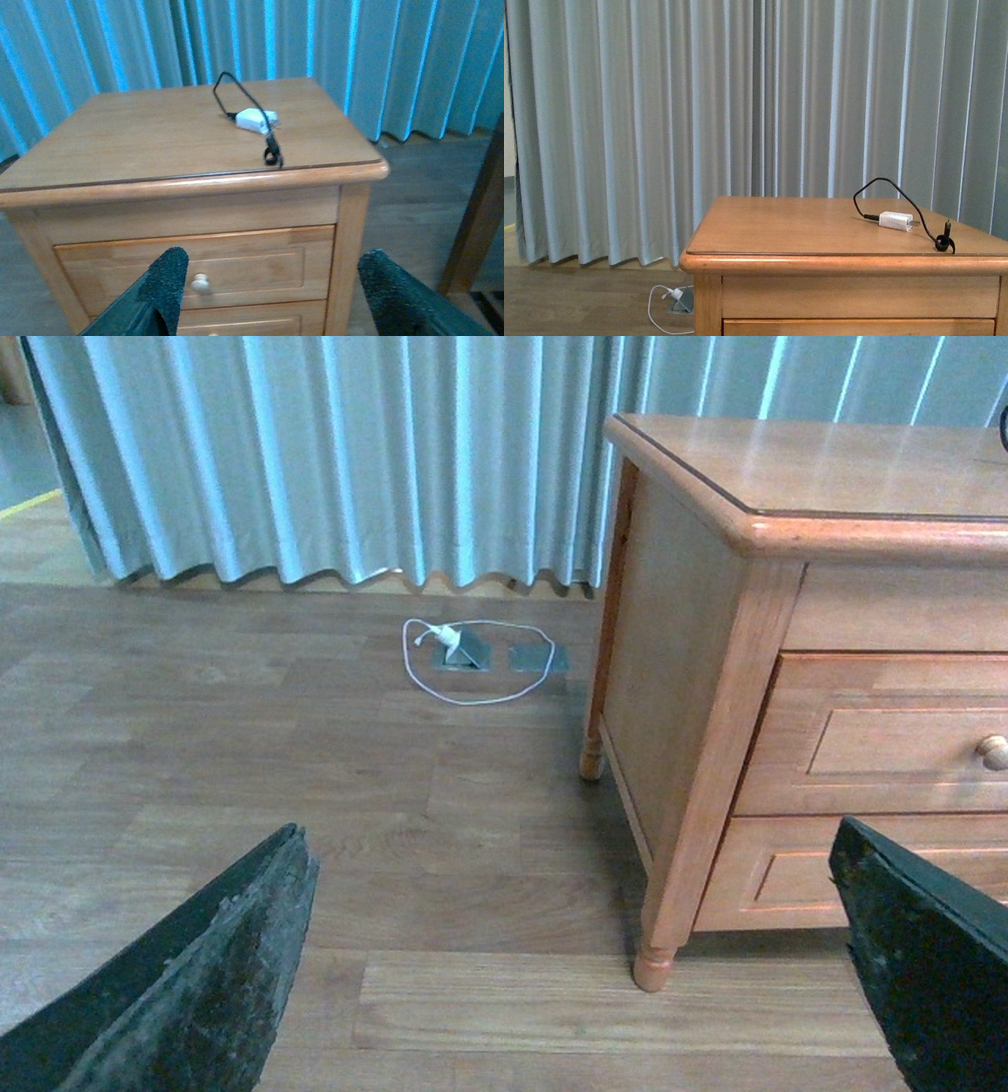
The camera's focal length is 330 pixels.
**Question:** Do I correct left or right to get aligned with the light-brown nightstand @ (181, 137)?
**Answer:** left

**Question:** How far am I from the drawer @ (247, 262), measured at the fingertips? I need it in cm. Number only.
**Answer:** 36.2

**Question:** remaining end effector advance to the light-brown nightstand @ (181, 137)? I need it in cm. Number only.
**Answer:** 35.7

